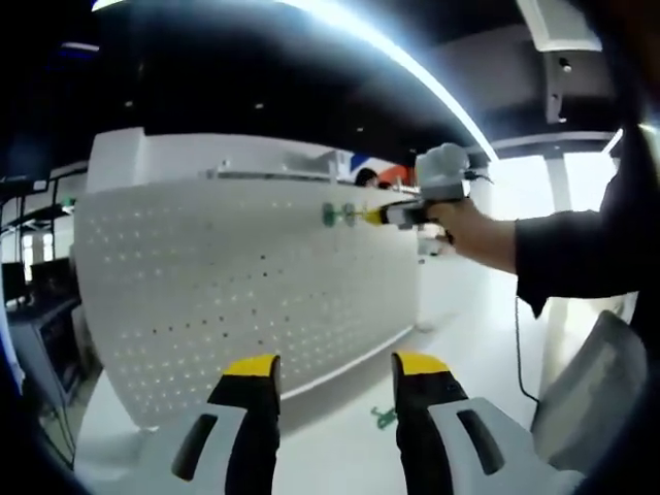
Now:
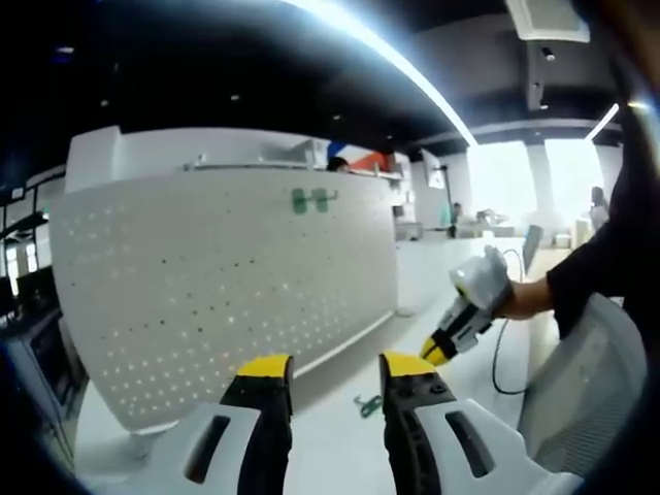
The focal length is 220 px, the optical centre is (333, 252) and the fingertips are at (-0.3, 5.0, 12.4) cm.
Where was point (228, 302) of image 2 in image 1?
[254, 310]
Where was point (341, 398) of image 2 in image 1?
[359, 409]
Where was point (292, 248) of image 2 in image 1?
[315, 259]
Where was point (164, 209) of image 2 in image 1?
[193, 216]
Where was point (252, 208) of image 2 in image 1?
[279, 219]
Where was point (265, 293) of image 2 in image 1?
[291, 303]
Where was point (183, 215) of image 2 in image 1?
[211, 222]
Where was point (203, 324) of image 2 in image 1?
[229, 330]
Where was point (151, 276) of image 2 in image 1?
[176, 280]
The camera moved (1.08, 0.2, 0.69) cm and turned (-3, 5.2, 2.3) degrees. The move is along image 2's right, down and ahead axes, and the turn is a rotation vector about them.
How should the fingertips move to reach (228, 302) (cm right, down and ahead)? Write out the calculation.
Same point in image 1: (254, 310)
Lens distortion: small
Without the rotation = (254, 310) rotated by (3, -5.2, -2.3) degrees = (234, 303)
Shift in x = 234 - 228 = 6 px, too small to triangulate
Depth ≈ 28.4 cm
Right of the camera ≈ -15.1 cm
Down from the camera ≈ 7.2 cm
Offset = (right, down, depth) - fingertips = (-15.1, 7.2, 28.4) - (-0.3, 5.0, 12.4) = (-14.8, 2.2, 16.0) cm
If I closed now, would that point be between the fingertips? no
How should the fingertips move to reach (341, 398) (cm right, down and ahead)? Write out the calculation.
Same point in image 1: (359, 409)
Lens distortion: too large to triangulate
Depth ≈ 29.3 cm
Right of the camera ≈ 1.3 cm
Down from the camera ≈ 23.2 cm
Offset = (right, down, depth) - fingertips = (1.3, 23.2, 29.3) - (-0.3, 5.0, 12.4) = (1.6, 18.2, 16.9) cm
If I closed now, would that point be between the fingertips? no
